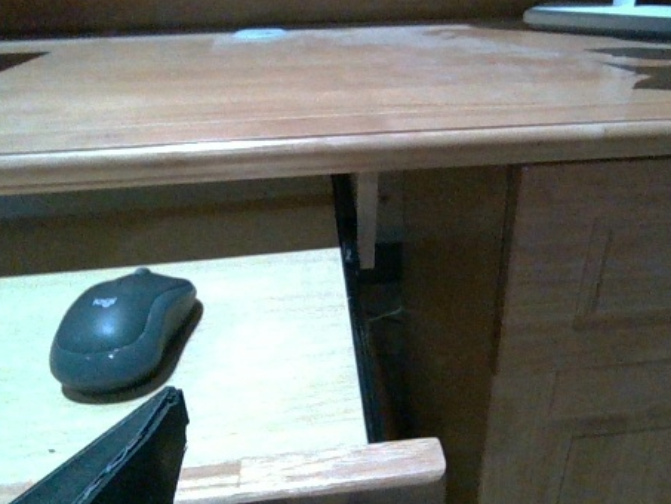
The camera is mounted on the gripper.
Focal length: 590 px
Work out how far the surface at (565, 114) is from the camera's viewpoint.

416 mm

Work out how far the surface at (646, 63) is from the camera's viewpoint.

571 mm

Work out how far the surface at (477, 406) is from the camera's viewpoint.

552 mm

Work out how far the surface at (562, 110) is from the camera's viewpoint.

428 mm

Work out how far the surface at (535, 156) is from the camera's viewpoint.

396 mm

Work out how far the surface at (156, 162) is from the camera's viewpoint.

378 mm

